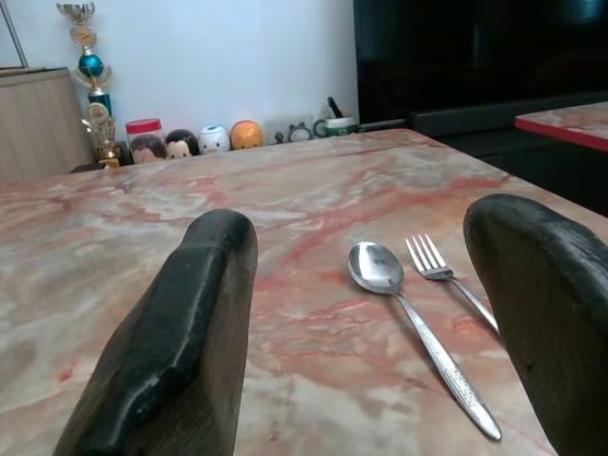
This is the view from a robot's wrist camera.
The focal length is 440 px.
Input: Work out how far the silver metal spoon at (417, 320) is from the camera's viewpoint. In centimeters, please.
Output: About 28cm
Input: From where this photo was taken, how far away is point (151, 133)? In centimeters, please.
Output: About 128cm
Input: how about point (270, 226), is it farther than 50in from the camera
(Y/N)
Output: N
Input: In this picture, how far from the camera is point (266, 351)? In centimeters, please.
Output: About 28cm
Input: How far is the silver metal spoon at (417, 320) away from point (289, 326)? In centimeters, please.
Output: About 9cm
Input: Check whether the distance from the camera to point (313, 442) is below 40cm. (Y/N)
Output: Y
